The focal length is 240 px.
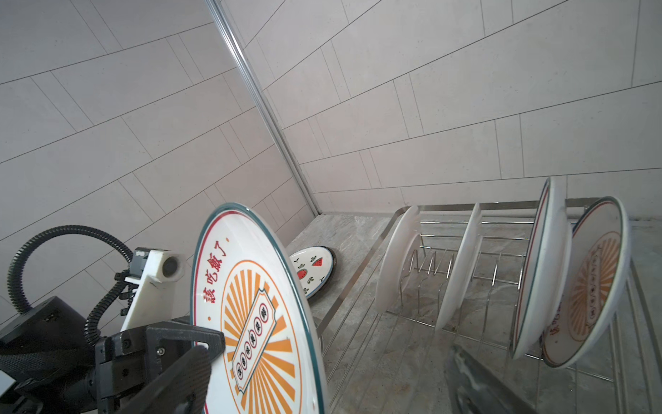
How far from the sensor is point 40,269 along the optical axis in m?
0.500

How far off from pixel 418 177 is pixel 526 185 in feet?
0.722

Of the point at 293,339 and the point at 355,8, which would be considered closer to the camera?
the point at 293,339

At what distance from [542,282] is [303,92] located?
69.7 centimetres

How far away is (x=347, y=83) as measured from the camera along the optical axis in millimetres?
632

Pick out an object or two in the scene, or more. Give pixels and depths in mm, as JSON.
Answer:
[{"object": "held plate", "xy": [257, 306], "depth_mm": 165}, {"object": "watermelon plate", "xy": [312, 269], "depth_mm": 647}]

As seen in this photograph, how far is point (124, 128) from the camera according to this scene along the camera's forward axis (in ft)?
2.015

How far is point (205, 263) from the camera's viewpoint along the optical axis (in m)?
0.215

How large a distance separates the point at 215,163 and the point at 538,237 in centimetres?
79.3

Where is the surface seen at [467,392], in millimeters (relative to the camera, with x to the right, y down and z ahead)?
(44, 56, 76)

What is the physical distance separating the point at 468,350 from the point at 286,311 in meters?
0.341

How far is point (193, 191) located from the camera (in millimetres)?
719

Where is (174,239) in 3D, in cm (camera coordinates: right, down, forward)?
(-46.0, 9.0, 68.1)

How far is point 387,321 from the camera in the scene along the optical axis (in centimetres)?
44.3

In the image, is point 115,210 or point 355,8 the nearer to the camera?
point 355,8

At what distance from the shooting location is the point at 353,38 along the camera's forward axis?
564 millimetres

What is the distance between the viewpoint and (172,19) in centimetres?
69.4
